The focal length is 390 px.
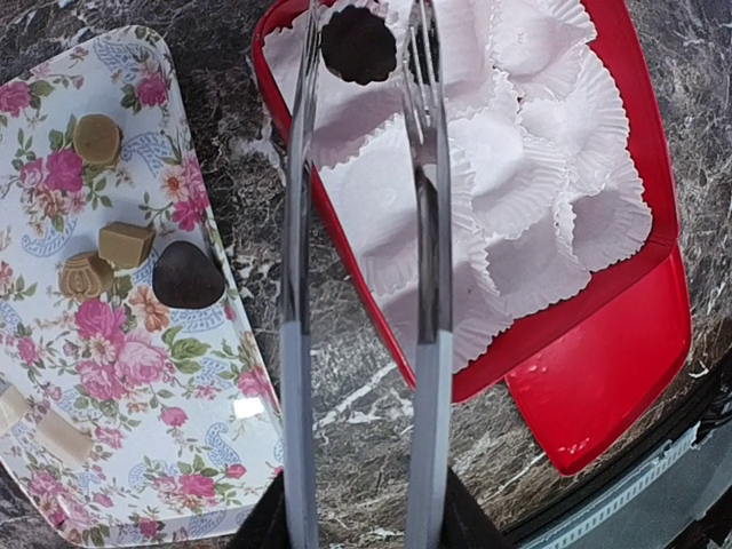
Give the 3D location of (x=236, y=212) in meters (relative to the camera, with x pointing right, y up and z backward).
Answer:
(-0.058, 0.031, -0.183)

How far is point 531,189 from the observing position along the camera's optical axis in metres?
0.195

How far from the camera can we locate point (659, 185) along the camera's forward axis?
0.579ft

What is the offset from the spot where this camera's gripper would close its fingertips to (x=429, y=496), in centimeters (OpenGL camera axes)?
(1.1, 1.5, 3.1)

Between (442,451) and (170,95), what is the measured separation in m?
0.173

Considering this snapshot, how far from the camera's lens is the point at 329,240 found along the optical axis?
0.196 m

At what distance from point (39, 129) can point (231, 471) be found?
22.6cm

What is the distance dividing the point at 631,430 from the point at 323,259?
354 millimetres

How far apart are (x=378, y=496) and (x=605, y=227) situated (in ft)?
0.787

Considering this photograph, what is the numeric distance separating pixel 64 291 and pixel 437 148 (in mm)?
180

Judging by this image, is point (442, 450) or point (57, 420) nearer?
point (442, 450)

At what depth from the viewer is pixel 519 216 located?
0.198m

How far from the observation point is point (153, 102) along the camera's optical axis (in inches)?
6.20

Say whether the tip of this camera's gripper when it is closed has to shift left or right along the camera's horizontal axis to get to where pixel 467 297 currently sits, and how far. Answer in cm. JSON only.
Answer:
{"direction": "right", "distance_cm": 5.5}

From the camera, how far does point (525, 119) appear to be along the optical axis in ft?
0.593

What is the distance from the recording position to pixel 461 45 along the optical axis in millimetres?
165

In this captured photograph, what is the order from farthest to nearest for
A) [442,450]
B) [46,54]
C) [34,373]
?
[34,373], [46,54], [442,450]

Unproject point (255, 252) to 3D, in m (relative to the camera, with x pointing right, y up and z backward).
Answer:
(-0.050, 0.012, -0.190)

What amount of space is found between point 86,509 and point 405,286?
27.8cm

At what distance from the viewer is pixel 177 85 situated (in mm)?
160

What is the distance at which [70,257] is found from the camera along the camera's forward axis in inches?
6.13

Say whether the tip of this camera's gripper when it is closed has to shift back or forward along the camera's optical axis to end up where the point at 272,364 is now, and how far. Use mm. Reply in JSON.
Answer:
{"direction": "forward", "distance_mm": 116}

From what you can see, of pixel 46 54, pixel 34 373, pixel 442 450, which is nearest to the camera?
pixel 442 450

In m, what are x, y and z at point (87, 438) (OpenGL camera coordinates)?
(-0.168, -0.102, -0.191)

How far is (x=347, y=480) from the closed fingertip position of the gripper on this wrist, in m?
0.171

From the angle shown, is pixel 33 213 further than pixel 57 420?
No
